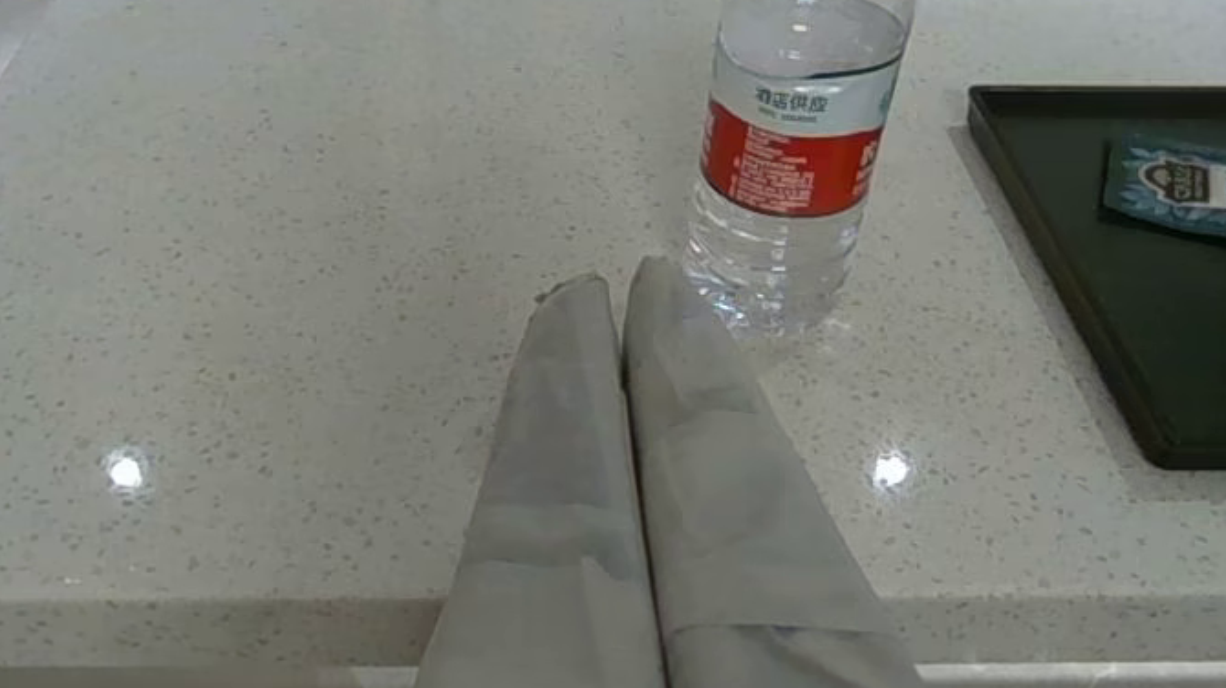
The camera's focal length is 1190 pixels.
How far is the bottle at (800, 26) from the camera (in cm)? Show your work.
Real size ≈ 6.1 cm
Opposite edges: (722, 14), (905, 42)
Size in pixels = √((905 − 722)² + (42 − 14)²) = 185 px
Distance = focal length × real size / size in pixels = 1190 × 6.1 / 185 = 39.2 cm
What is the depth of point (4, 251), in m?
0.51
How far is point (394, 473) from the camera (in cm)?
41.7
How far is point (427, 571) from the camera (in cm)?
38.5
